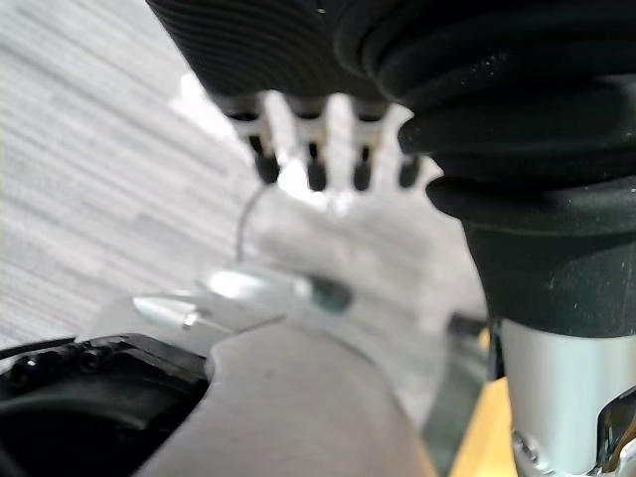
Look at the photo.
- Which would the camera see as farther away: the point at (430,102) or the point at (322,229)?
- The point at (322,229)
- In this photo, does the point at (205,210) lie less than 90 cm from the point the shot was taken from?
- Yes
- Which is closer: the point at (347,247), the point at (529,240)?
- The point at (529,240)
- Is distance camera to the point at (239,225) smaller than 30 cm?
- No
